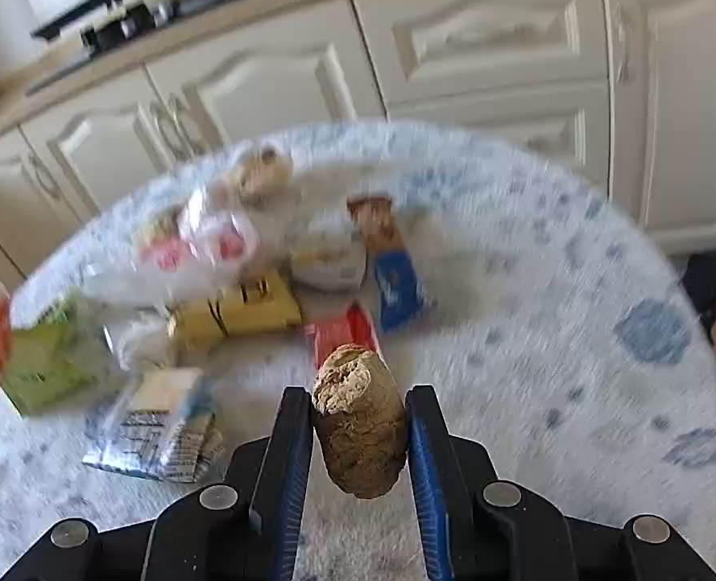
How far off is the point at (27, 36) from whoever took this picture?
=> about 124.1 centimetres
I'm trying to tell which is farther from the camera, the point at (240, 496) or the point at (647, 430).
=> the point at (647, 430)
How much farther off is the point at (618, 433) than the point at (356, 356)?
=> about 6.5 centimetres
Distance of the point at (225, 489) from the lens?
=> about 7.7 centimetres
